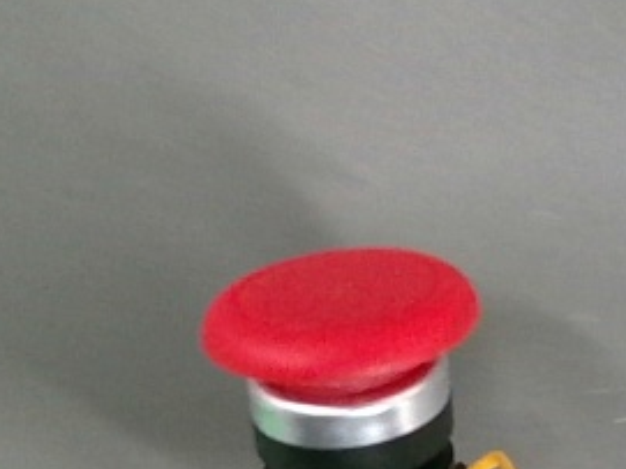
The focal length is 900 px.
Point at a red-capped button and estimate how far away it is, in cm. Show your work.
Position in the image: (336, 324)
Opposite edges: (205, 344), (477, 305)
Span in the image = sqrt((477 - 205)**2 + (344 - 305)**2) = 275 px
Physical span ~ 3.8 cm
Depth = focal length * physical span / span in the image = 900 * 3.8 / 275 = 12.4 cm
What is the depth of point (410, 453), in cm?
12.2
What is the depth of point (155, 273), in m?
0.196
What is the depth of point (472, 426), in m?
0.197
